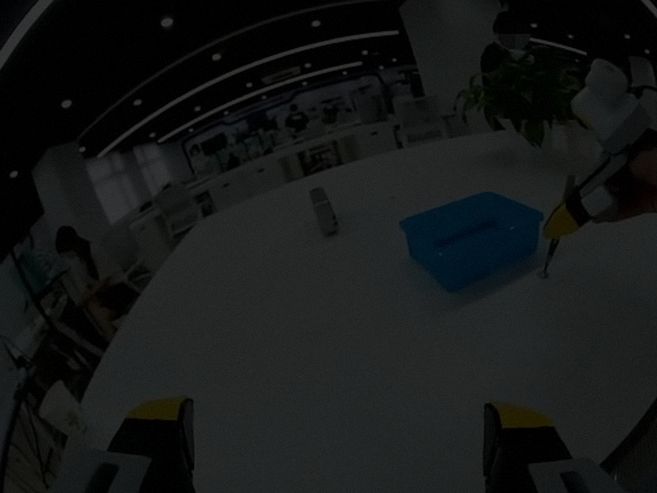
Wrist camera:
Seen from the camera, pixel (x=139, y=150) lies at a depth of 467 cm.
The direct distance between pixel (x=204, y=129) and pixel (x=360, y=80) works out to 320 cm.
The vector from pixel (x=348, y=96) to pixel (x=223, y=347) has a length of 535 cm.
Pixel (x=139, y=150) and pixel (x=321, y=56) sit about 415 cm from each other.
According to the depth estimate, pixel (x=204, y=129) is 482 cm from the camera.
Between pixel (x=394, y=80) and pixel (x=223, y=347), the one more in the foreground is pixel (x=223, y=347).
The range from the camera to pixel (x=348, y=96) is 471 cm.
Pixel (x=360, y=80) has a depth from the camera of 461 cm.
